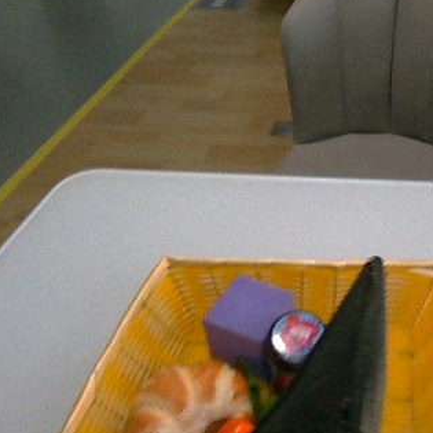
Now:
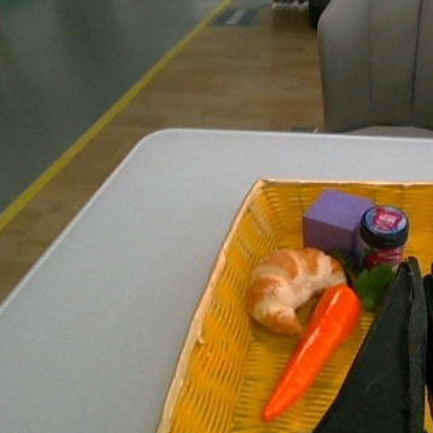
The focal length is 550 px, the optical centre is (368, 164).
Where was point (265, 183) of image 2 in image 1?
[172, 263]
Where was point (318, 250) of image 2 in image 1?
[221, 364]
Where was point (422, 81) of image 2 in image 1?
[399, 87]
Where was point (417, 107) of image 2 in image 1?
[394, 115]
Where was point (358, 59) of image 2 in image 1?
[327, 64]
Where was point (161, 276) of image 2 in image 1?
[42, 384]
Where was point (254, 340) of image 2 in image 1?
out of view
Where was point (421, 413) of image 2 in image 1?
on the gripper
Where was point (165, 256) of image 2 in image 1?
[53, 352]
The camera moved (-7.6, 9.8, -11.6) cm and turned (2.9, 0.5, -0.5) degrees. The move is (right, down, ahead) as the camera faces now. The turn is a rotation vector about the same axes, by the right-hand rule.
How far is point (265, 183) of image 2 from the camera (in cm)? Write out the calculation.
Same point in image 1: (172, 263)
Lens distortion: small
With the camera's turn undone = (172, 263) rotated by (-2.9, -0.5, 0.5) degrees = (164, 291)
Shift in y = 291 - 183 = 108 px
Pixels from centre = 291 - 164 = 127 px
Depth = (focal length × move down - pixels from centre × move ahead) / shift = (550 × 9.8 - 127 × (-11.6)) / 108 = (5390 - (-1473.2)) / 108 = 6863.2 / 108 = 63.5 cm
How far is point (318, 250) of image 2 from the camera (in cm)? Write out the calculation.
Same point in image 1: (221, 364)
Lens distortion: small
With the camera's turn undone = (221, 364) rotated by (-2.9, -0.5, 0.5) degrees = (211, 395)
Shift in y = 395 - 250 = 145 px
Pixels from centre = 395 - 164 = 231 px
Depth = (focal length × move down - pixels from centre × move ahead) / shift = (550 × 9.8 - 231 × (-11.6)) / 145 = (5390 - (-2679.6)) / 145 = 8069.6 / 145 = 55.7 cm
